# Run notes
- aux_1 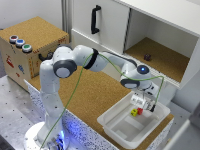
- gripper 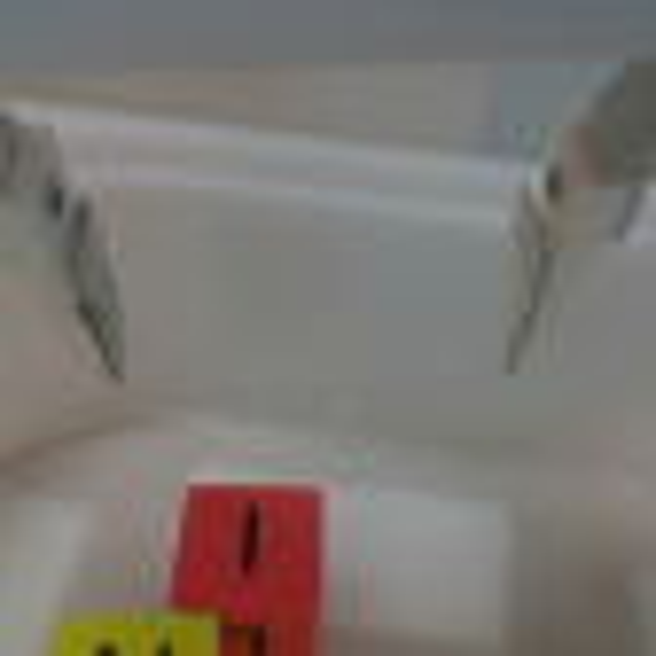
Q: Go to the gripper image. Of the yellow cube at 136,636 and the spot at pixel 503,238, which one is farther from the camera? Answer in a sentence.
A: Of the spot at pixel 503,238 and the yellow cube at 136,636, the camera is farther from the spot at pixel 503,238.
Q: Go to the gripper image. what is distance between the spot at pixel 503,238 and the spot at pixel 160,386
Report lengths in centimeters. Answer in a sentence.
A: The Euclidean distance from the spot at pixel 503,238 to the spot at pixel 160,386 measures 11.6 cm.
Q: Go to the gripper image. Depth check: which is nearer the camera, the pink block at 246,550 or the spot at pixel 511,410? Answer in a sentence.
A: Between the pink block at 246,550 and the spot at pixel 511,410, the one more in the foreground is the pink block at 246,550.
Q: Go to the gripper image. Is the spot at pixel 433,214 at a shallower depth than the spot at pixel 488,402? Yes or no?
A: yes
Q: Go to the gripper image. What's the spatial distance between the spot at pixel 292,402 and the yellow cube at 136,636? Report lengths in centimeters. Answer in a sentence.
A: In the real scene, the spot at pixel 292,402 and the yellow cube at 136,636 are separated by 10.3 cm, point to point.
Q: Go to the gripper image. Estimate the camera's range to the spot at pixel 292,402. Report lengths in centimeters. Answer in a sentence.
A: The photo places the spot at pixel 292,402 at a depth of 26.2 cm.
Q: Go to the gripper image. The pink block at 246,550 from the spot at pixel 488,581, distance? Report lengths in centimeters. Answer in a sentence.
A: Measured point to point, the pink block at 246,550 and the spot at pixel 488,581 are 7.8 cm apart.
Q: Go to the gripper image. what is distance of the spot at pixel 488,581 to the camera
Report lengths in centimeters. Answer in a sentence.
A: The camera sees the spot at pixel 488,581 at a depth of 23.1 cm.
